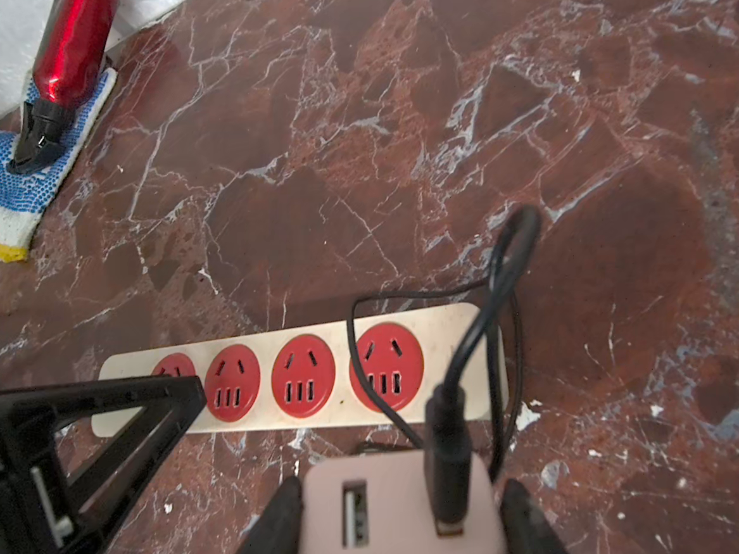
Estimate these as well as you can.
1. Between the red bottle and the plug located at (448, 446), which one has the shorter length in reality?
the plug
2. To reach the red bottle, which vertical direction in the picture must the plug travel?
up
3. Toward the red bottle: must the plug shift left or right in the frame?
left
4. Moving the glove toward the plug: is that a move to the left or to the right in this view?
right
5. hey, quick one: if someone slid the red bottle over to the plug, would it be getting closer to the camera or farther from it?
closer
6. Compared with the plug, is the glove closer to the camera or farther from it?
farther
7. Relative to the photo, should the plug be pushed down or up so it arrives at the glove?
up
